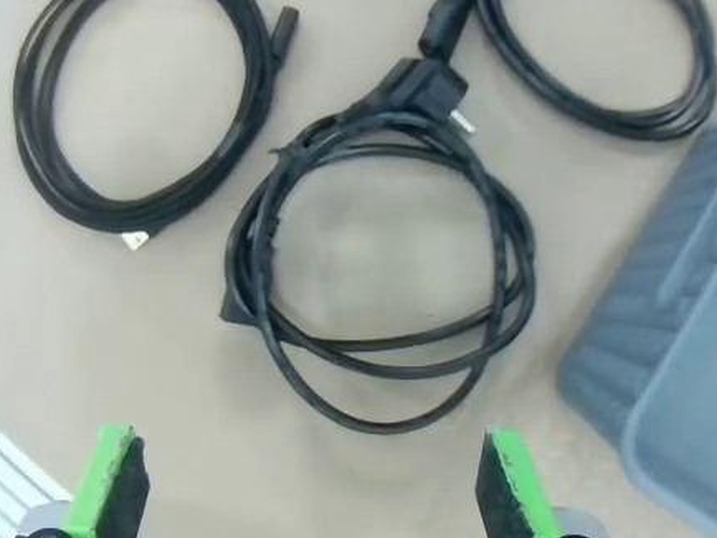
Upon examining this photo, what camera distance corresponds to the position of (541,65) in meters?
0.312

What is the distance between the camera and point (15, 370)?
0.333m

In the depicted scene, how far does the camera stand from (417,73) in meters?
0.295

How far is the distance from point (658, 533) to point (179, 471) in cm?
29.6

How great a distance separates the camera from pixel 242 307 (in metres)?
0.301

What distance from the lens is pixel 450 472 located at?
32.4 centimetres

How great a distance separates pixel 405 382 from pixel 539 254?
4.03 inches

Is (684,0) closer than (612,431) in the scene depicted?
No

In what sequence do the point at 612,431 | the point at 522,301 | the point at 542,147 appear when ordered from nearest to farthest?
the point at 612,431 < the point at 522,301 < the point at 542,147

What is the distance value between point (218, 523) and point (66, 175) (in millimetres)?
223

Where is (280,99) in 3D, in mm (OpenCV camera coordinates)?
(-45, -95, 329)

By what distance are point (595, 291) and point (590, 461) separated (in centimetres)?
10.0

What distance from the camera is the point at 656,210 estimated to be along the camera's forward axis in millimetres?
320

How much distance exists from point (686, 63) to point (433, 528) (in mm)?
324

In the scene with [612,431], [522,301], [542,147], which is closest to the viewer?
[612,431]

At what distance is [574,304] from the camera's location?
0.323 meters

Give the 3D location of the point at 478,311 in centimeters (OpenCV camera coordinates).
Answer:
(6.5, 2.3, 32.4)

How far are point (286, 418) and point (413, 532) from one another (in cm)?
9.9

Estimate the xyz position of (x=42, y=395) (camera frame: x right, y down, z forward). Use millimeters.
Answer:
(-197, 76, 333)

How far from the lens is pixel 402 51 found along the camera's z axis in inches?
12.91

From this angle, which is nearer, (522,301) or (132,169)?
(522,301)

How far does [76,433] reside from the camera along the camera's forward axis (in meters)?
0.332
